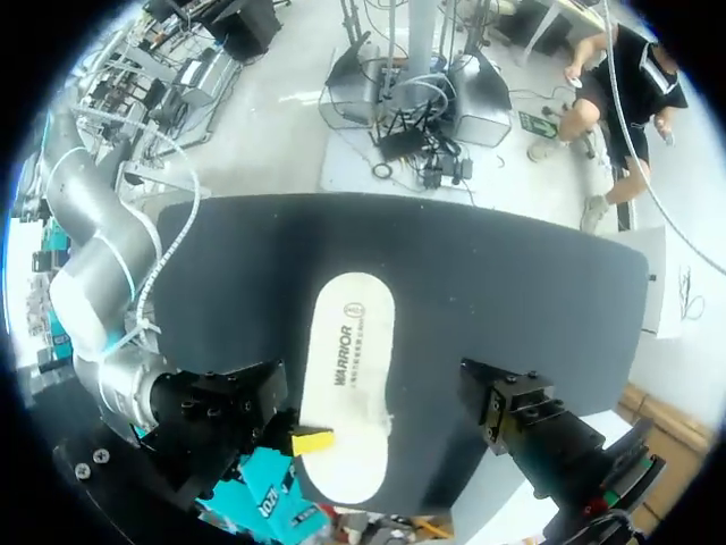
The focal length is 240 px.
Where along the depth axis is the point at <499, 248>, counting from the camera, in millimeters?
316
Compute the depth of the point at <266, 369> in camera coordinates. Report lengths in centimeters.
9.0
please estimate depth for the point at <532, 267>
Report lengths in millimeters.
310
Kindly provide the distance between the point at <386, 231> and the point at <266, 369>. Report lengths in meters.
0.275
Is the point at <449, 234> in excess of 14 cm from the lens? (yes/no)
yes
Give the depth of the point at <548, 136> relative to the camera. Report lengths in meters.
0.889
